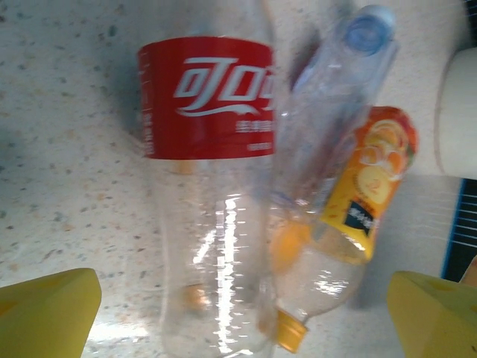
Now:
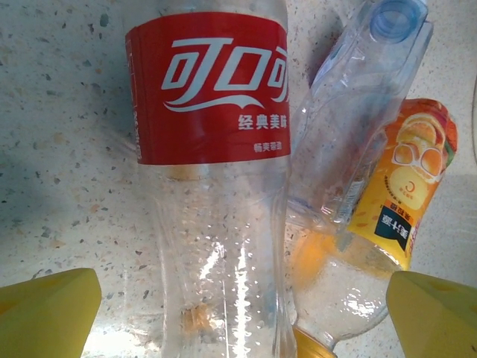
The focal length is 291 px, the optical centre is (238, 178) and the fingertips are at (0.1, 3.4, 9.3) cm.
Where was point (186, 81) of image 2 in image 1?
[197, 91]
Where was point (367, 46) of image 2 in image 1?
[342, 57]
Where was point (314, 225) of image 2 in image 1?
[291, 216]
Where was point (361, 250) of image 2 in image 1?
[332, 238]
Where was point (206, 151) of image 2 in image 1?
[210, 149]
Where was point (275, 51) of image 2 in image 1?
[268, 69]
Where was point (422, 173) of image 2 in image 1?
[386, 172]
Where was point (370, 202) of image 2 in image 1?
[340, 196]
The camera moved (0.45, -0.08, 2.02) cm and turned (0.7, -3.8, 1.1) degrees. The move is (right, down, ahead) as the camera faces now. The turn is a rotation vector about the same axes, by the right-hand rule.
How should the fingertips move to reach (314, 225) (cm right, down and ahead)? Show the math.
Match in image 1: (291, 216)
Lens distortion: small
With the camera's turn undone = (291, 216) rotated by (-0.7, 3.8, -1.1) degrees = (312, 219)
Shift in y = 219 - 225 = -6 px, too small to triangulate
Estimated depth ~ 16.1 cm
Right of the camera = (x - centre x) * depth / focal length = (314 - 238) * 16.1 / 291 = 4.2 cm
Down from the camera = (y - centre y) * depth / focal length = (225 - 178) * 16.1 / 291 = 2.6 cm
From the fingertips = (right, down, depth) - fingertips = (4.2, 2.6, 16.1) - (0.1, 3.4, 9.3) = (4.1, -0.8, 6.8) cm
If I closed now, would that point be between the fingertips? no
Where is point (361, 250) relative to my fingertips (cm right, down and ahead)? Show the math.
Match in image 1: (332, 238)
Lens distortion: small
With the camera's turn undone = (332, 238) rotated by (-0.7, 3.8, -1.1) degrees = (355, 241)
Shift in y = 241 - 250 = -9 px, too small to triangulate
Estimated depth ~ 16.9 cm
Right of the camera = (x - centre x) * depth / focal length = (361 - 238) * 16.9 / 291 = 7.1 cm
Down from the camera = (y - centre y) * depth / focal length = (250 - 178) * 16.9 / 291 = 4.2 cm
From the fingertips = (right, down, depth) - fingertips = (7.1, 4.2, 16.9) - (0.1, 3.4, 9.3) = (7.0, 0.8, 7.6) cm
If I closed now, would that point be between the fingertips? no
